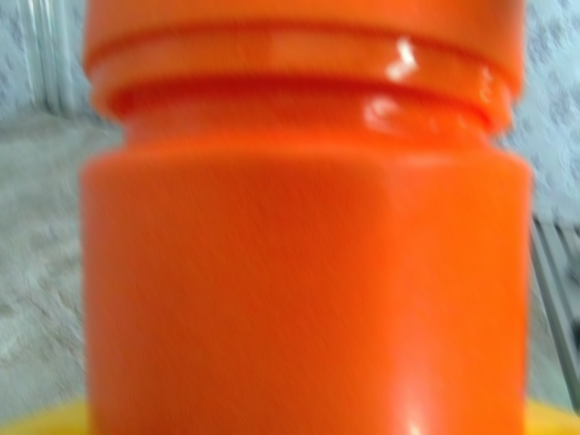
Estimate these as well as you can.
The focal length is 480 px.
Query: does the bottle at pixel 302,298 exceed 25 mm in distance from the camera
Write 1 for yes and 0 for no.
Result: 1
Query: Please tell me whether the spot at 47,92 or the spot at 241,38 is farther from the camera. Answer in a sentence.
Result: Between the spot at 47,92 and the spot at 241,38, the one lying at greater depth is the spot at 47,92.
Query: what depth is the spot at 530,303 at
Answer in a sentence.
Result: The range from the camera to the spot at 530,303 is 518 mm.
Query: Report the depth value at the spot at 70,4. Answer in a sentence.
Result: Looking through the camera, the spot at 70,4 is about 669 mm away.
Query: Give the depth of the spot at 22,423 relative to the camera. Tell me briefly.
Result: The spot at 22,423 is at a depth of 70 mm.
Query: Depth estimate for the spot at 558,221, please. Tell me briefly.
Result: The camera depth at the spot at 558,221 is 668 mm.
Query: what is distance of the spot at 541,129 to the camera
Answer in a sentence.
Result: Relative to the camera, the spot at 541,129 sits at a depth of 606 mm.
